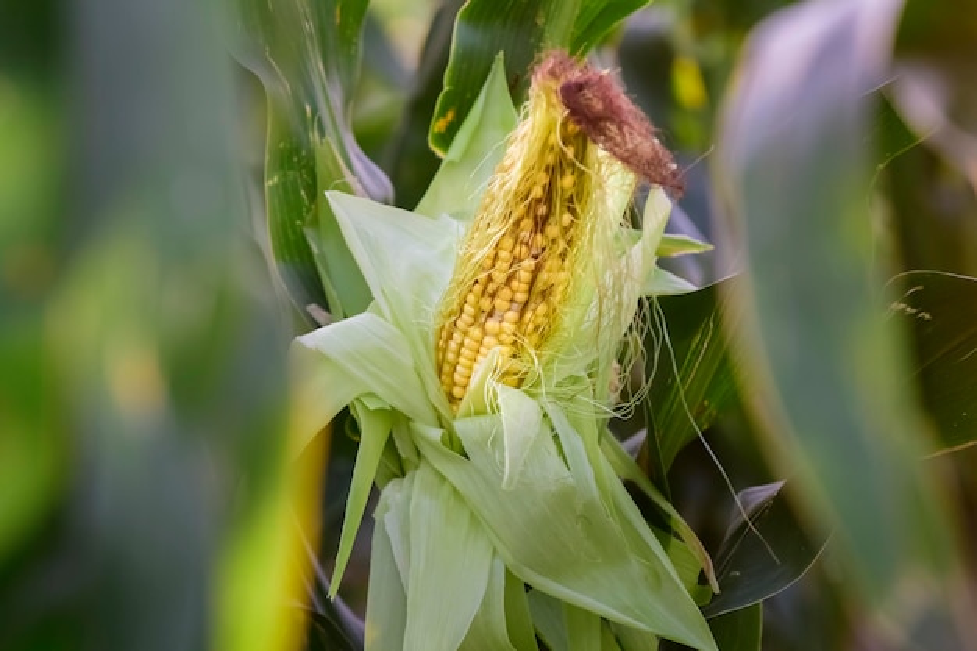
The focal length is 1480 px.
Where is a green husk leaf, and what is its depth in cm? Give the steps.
Location: (403, 272)
Edge pixels: (378, 203), (450, 412)
Apparent size = sqrt((450 - 378)^2 + (412 - 203)^2) = 221 px
Real size ≈ 9.3 cm
Distance = focal length * real size / apparent size = 1480 * 9.3 / 221 = 62.3 cm
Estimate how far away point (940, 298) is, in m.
0.601
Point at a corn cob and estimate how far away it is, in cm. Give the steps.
Location: (539, 224)
Edge pixels: (454, 408), (604, 77)
Apparent size = sqrt((604 - 454)^2 + (408 - 77)^2) = 363 px
Real size ≈ 14.6 cm
Distance = focal length * real size / apparent size = 1480 * 14.6 / 363 = 59.5 cm
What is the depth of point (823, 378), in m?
0.345
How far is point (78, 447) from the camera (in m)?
0.337
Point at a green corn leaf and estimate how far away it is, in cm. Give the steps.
Location: (361, 480)
Edge pixels: (334, 597), (376, 409)
Apparent size = sqrt((376 - 334)^2 + (597 - 409)^2) = 193 px
Real size ≈ 7.6 cm
Distance = focal length * real size / apparent size = 1480 * 7.6 / 193 = 58.3 cm
